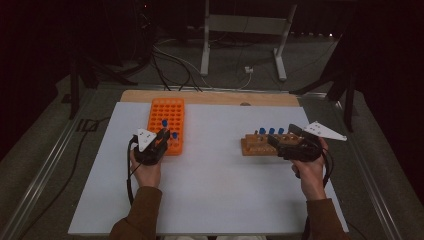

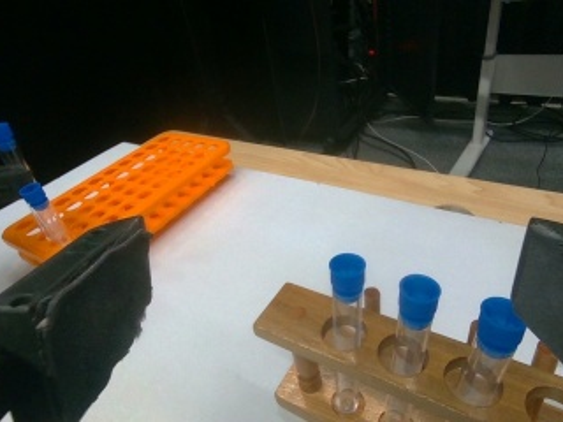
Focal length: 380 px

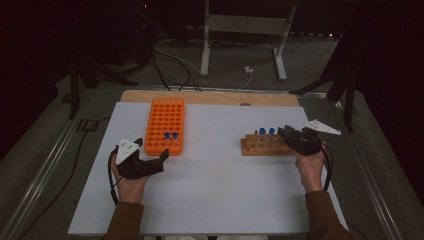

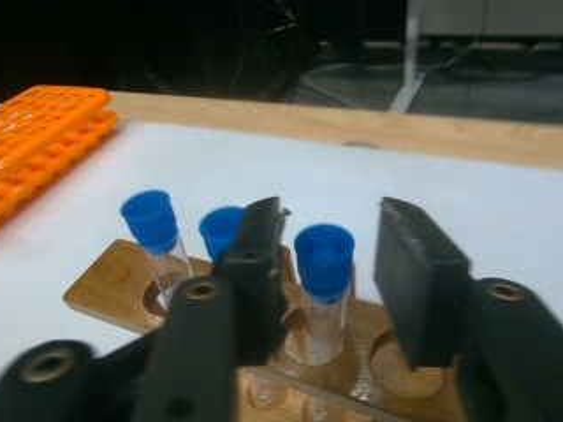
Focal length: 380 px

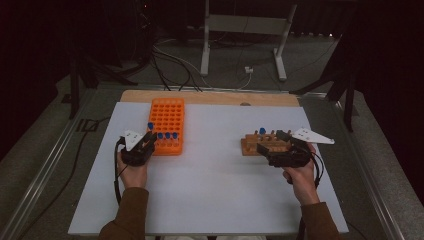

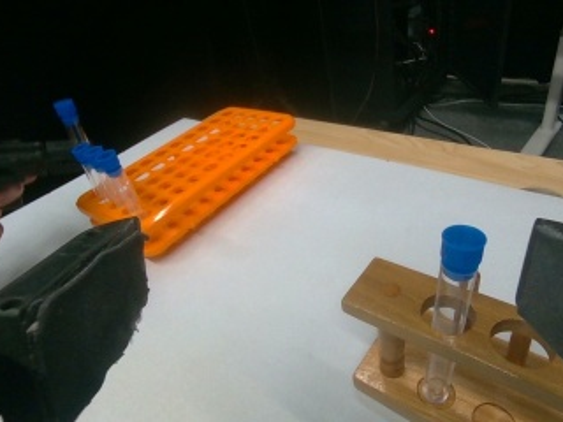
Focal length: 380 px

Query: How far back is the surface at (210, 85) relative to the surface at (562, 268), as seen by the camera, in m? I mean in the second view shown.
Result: 1.52 m farther.
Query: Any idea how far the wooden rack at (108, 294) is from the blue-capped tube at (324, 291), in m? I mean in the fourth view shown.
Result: About 0.10 m.
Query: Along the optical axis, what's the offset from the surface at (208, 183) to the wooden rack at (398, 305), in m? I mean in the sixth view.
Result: I'd say -0.21 m.
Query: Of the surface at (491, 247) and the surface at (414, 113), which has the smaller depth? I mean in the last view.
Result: The surface at (491, 247), I think.
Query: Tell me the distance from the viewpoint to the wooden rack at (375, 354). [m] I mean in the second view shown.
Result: About 0.18 m.
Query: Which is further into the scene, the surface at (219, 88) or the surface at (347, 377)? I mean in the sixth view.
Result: I think the surface at (219, 88).
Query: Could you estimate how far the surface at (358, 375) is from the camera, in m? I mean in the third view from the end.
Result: The depth is 0.11 m.
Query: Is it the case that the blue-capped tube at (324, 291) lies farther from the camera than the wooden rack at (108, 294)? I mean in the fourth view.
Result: No
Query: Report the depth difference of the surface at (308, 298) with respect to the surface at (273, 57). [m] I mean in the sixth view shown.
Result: Looks like -1.28 m.
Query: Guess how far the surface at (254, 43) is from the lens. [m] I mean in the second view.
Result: About 1.50 m from the camera.
